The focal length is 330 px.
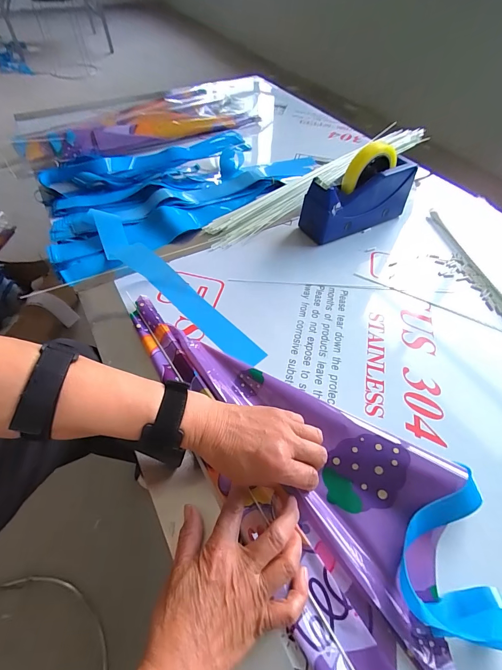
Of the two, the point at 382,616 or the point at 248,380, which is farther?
the point at 248,380

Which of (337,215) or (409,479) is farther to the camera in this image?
(337,215)

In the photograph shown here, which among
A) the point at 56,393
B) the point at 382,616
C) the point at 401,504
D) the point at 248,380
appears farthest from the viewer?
the point at 248,380

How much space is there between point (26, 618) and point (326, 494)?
72.0 cm

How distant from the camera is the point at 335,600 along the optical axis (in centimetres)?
28.6

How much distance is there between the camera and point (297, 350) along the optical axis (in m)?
0.450

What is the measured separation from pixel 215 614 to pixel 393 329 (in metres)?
0.394

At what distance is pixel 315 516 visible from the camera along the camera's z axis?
324mm

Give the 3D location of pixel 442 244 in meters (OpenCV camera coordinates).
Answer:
(0.354, -0.168, 0.602)

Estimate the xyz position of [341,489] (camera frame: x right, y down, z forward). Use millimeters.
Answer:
(94, 161, 339)

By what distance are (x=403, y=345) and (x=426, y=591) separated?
0.908ft

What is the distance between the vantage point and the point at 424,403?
40.2cm

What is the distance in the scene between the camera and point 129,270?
20.76 inches

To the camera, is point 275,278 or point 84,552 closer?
point 275,278

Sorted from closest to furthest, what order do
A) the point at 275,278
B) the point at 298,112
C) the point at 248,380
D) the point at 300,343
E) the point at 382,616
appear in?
the point at 382,616
the point at 248,380
the point at 300,343
the point at 275,278
the point at 298,112

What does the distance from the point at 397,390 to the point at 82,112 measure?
1107 millimetres

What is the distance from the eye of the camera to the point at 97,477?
76.8cm

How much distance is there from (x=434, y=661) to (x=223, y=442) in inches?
9.55

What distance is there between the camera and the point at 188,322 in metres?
0.475

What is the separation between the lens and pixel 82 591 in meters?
0.669

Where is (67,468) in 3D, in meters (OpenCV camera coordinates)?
(-0.428, 0.310, 0.759)

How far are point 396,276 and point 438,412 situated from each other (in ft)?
0.817

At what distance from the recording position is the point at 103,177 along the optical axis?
67.0cm
